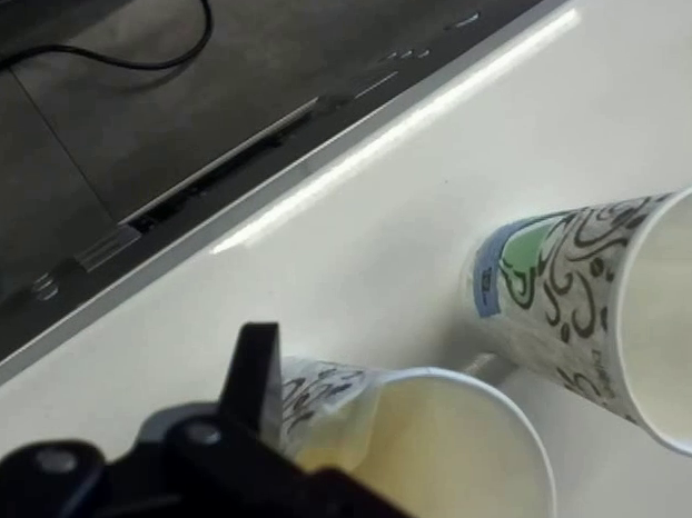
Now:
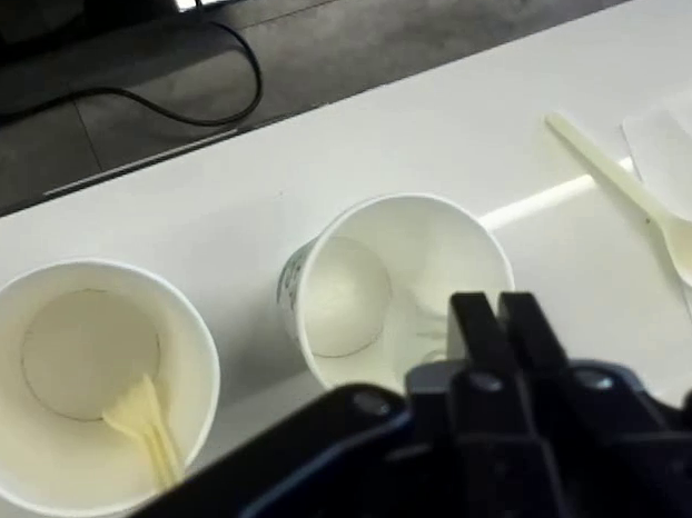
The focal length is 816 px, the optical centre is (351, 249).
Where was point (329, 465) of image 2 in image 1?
on the gripper
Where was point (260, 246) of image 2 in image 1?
[434, 248]
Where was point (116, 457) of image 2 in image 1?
out of view
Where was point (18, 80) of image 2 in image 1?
out of view
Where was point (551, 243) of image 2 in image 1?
out of view
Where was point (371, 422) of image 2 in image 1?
on the gripper
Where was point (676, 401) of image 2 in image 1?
out of view
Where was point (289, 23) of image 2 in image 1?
out of view
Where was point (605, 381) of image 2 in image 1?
on the gripper
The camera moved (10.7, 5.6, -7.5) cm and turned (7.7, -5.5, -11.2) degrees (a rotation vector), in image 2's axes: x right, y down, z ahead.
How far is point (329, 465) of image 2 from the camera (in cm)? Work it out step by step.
Match in image 1: it moves with the camera, so can't triangulate
Depth by eye ≈ 10.8 cm
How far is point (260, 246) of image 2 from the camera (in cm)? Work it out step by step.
Match in image 1: (434, 248)
Lens distortion: small
With the camera's turn undone = (434, 248) rotated by (-7.7, 5.5, 11.2) degrees = (503, 383)
Parallax in x = 503 − 260 = 243 px
Pixels from centre = 503 − 351 = 152 px
Depth = (focal length × move right − pixels from centre × move ahead) ÷ parallax = (816 × 10.7 − 152 × (-7.5)) ÷ 243 = (8731.2 − (-1140)) ÷ 243 = 9871.2 ÷ 243 = 40.6 cm
